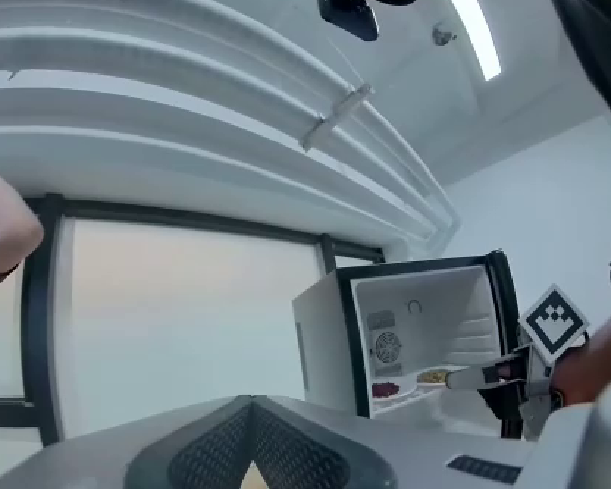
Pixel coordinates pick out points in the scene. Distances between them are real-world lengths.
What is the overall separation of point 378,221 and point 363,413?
178.5cm

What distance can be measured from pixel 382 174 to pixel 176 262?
137.0 cm

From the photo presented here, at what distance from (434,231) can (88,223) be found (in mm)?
3332

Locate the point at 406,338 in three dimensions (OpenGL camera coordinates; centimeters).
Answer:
(29.0, -24.7, -58.4)

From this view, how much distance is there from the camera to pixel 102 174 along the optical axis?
2.054ft

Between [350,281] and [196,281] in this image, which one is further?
[196,281]

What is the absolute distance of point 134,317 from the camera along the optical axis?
690mm

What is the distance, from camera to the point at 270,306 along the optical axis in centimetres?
119.0

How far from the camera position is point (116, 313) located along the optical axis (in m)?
0.648

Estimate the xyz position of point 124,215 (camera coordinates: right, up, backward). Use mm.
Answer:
(-798, 171, -799)

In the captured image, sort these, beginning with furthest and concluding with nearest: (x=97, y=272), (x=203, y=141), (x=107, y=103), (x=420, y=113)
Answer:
(x=420, y=113), (x=203, y=141), (x=97, y=272), (x=107, y=103)

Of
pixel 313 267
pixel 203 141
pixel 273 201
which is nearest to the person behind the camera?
pixel 203 141

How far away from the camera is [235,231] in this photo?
1.220 m

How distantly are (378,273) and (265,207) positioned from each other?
3.047 ft

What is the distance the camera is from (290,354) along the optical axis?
1.141 meters

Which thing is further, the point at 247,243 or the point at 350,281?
the point at 247,243

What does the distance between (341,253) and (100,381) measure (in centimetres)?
175.6

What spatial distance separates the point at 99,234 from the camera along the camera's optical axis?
0.716 metres

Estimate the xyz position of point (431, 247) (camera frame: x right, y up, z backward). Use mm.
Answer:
(1608, 4, -2838)

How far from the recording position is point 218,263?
107.3 cm

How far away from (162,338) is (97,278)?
38.5 centimetres

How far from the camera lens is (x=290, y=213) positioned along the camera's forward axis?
134.2 cm

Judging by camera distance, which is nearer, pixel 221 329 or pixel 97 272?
pixel 97 272
